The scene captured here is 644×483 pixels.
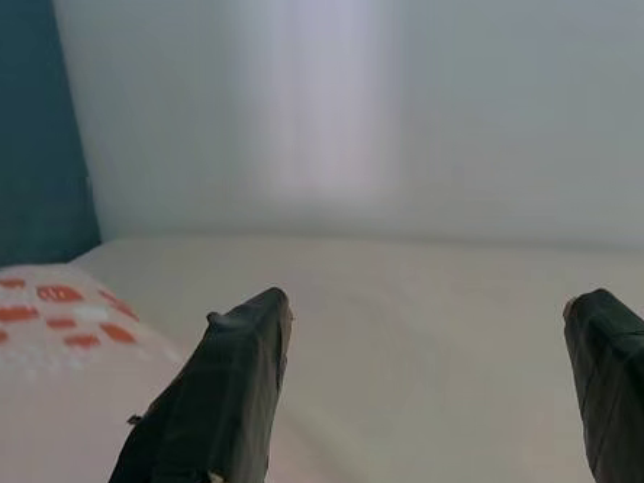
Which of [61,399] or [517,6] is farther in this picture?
[517,6]

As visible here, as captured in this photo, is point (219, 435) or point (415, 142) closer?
point (219, 435)

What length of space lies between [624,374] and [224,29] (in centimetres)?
89.1

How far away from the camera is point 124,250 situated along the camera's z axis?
93.0cm

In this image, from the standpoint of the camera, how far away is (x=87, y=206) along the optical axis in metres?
0.983

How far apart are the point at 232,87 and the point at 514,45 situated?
41.7 centimetres

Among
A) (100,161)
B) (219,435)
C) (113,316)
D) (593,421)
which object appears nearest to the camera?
(219,435)

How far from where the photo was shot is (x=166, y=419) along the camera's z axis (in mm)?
71

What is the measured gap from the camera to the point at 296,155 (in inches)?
36.00

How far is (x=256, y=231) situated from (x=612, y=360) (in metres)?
0.897

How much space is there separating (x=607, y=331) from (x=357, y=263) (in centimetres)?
74.7

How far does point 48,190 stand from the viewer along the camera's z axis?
894 mm

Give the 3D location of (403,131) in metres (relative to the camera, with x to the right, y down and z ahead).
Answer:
(0.122, -0.164, 0.868)

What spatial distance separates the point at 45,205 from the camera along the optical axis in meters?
0.888

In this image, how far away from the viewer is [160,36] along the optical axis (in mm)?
903

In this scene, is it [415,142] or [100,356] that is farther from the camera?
[415,142]

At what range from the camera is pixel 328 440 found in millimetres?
493

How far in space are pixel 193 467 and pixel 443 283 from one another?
71.6 centimetres

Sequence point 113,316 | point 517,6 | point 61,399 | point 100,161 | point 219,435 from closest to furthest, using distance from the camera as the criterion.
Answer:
point 219,435 → point 61,399 → point 113,316 → point 517,6 → point 100,161

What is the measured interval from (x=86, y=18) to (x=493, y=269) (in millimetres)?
710

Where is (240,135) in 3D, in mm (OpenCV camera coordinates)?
(-125, -164, 923)

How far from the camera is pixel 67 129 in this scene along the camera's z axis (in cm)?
93.2

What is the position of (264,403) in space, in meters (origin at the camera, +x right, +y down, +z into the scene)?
(-0.008, 0.023, 0.086)
